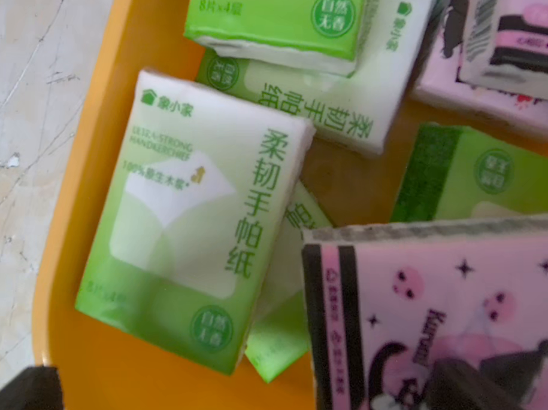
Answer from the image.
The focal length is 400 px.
- the pocket tissues located at [195, 219] distance from viewpoint: 11.9 centimetres
